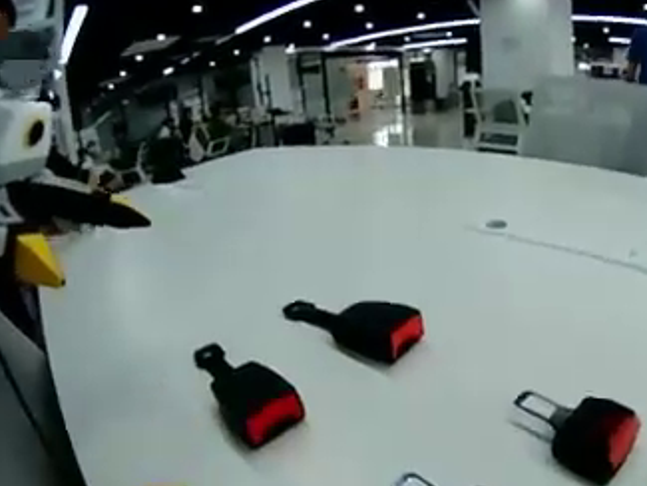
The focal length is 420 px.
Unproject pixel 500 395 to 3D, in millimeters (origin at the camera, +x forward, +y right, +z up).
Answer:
(270, 127, -110)

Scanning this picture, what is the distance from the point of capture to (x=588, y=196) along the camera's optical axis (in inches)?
27.70

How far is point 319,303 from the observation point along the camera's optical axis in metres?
0.449

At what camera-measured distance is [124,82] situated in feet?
19.836

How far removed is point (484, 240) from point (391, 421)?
0.357 m

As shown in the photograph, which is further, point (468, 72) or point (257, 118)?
point (257, 118)

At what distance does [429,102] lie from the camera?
6001 mm

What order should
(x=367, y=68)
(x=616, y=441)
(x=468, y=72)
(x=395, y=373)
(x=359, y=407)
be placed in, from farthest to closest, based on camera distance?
(x=367, y=68) → (x=468, y=72) → (x=395, y=373) → (x=359, y=407) → (x=616, y=441)

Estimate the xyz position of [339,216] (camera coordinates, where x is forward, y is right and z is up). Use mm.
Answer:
(748, 28, 48)

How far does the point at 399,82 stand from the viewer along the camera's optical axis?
623.9 cm

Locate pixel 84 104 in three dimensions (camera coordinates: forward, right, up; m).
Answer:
(5.793, -3.956, 2.360)

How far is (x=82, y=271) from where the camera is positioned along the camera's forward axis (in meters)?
0.750

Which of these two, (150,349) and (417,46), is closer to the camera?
(150,349)

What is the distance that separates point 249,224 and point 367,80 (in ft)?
20.308

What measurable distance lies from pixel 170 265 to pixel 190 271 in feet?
0.216

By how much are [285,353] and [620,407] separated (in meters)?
0.280

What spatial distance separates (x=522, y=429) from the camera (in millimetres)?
235

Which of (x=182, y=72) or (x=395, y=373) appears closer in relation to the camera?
(x=395, y=373)

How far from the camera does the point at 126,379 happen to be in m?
0.374

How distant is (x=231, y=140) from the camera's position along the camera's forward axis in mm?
6194

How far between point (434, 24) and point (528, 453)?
23.101 feet

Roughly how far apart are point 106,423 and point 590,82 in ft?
4.382

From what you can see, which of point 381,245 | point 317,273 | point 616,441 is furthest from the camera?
point 381,245
